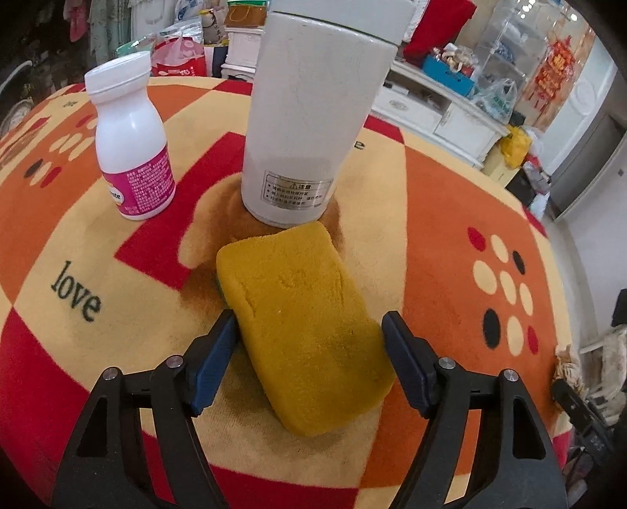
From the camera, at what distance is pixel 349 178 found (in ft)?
0.652

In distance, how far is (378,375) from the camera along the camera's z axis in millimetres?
96

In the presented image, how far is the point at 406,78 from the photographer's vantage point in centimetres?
116.5

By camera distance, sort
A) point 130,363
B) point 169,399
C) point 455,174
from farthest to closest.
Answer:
point 455,174
point 130,363
point 169,399

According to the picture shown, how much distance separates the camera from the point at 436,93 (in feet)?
3.746

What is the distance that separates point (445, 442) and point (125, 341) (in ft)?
0.477

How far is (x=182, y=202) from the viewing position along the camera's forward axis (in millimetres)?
151

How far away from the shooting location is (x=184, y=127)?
0.198 m

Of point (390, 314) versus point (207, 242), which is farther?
point (207, 242)

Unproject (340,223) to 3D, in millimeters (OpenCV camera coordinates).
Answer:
(22, -23, 170)

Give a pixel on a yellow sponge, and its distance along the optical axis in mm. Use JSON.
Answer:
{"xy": [301, 336], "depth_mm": 96}

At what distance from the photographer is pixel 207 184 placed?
164 millimetres

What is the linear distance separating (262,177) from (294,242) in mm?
43

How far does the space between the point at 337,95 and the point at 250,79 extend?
5.492ft

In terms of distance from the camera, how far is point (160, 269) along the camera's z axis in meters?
0.122

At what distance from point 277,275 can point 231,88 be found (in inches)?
11.96

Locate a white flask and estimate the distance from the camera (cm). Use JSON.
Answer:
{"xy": [309, 113], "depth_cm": 9.6}

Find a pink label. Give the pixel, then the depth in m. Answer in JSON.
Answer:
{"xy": [142, 185], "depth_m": 0.116}

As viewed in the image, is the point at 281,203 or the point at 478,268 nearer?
the point at 281,203

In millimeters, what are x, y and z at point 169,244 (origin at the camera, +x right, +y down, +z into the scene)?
(-88, -7, 132)
